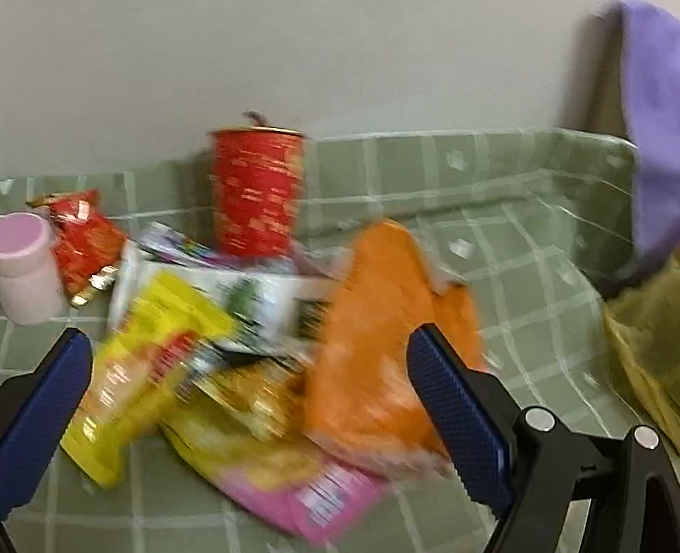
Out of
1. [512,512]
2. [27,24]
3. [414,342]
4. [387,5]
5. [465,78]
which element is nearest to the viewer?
[512,512]

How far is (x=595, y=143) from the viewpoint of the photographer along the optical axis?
13.44 inches

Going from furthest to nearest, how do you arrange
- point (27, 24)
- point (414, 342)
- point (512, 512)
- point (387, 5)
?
1. point (387, 5)
2. point (27, 24)
3. point (414, 342)
4. point (512, 512)

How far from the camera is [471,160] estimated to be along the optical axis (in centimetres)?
33.5

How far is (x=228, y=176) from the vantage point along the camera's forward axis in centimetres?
26.6

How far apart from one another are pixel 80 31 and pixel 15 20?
5.3 centimetres

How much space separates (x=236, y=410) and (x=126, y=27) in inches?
10.14

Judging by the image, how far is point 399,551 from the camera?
0.206 metres

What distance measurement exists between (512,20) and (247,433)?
1.240 ft

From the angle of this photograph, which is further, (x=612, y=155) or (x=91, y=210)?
(x=612, y=155)

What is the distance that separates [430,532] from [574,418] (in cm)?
16.0

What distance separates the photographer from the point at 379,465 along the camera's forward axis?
20.6cm

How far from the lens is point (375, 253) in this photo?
0.258 metres

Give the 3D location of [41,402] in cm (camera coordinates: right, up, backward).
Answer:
(-5.9, -2.9, -7.1)

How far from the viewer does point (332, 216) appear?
339mm

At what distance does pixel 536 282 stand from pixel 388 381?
19.9 cm

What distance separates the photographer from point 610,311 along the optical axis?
34.1 centimetres

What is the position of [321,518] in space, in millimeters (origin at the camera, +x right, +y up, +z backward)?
(-3, -121, -192)

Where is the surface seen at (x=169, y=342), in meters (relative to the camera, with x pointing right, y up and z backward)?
(-0.095, -0.039, -0.230)

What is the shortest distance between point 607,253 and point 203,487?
43.9 cm

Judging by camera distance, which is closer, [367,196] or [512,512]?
[512,512]

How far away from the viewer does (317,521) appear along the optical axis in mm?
190
